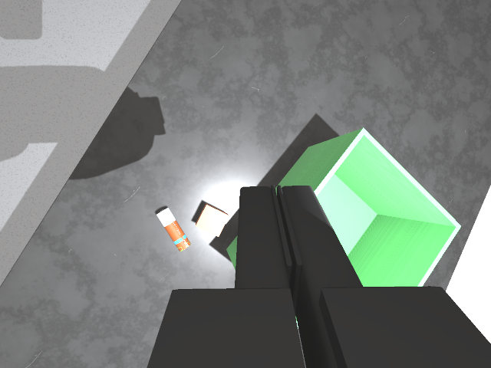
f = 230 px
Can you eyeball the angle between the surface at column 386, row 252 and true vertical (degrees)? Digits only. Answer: 0
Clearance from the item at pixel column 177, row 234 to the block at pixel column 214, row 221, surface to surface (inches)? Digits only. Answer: 0.9
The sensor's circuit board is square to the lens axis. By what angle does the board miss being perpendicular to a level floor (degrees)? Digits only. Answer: 79
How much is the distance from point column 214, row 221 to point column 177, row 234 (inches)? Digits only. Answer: 2.4
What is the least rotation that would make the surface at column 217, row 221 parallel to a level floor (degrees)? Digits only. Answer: 0
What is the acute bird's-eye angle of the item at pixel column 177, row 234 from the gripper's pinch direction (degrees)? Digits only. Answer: 60
